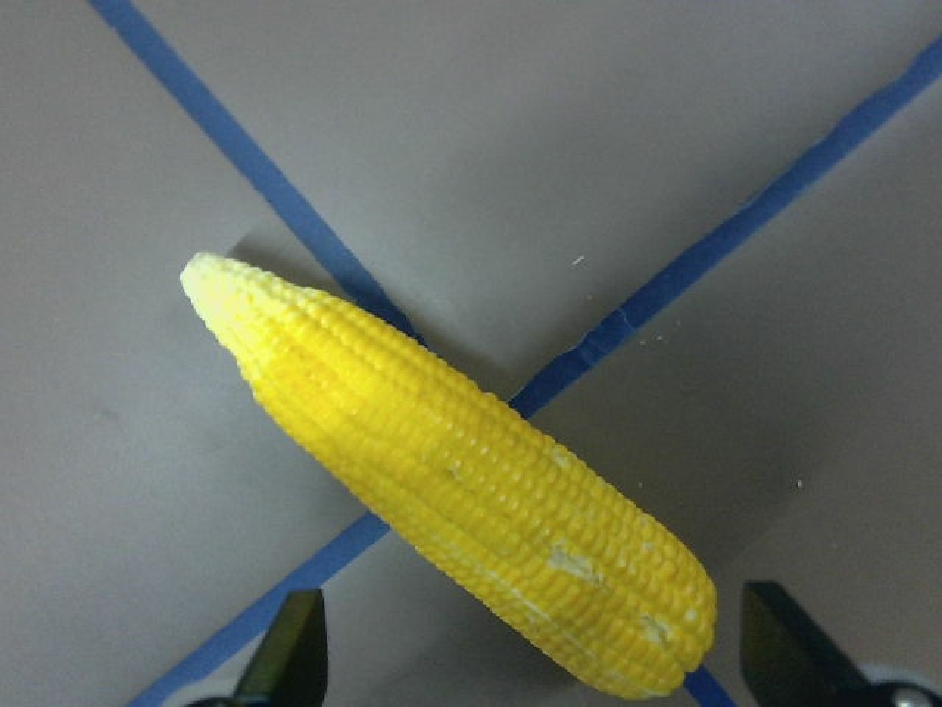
<question>To get the tool pointing straight at the blue tape cross seen at (635, 317), which way do I go and by how much?</question>
<answer>39 millimeters to the right; 63 millimeters up.</answer>
<question>How far away along the pointing direction is the blue tape cross seen at (635, 317) from the gripper fingertips?</question>
<answer>Around 70 millimeters.</answer>
